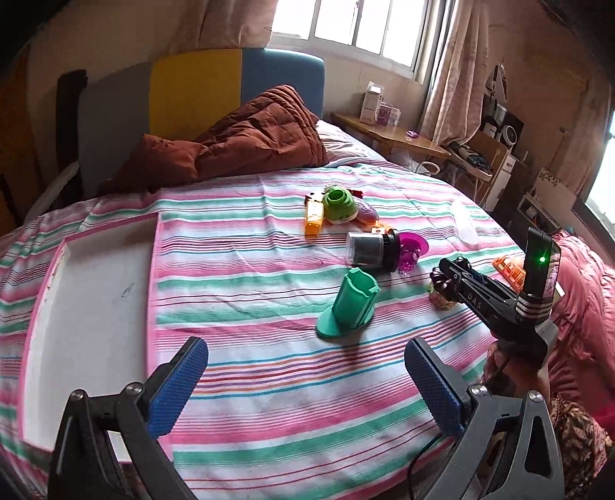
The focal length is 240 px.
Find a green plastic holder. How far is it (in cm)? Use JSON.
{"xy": [351, 311], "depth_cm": 21.8}
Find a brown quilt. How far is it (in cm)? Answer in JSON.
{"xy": [270, 134], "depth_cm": 48.1}
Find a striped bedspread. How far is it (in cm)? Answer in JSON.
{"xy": [289, 414], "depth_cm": 16.7}
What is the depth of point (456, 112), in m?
1.15
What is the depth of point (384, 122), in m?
1.14
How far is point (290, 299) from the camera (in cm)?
25.4
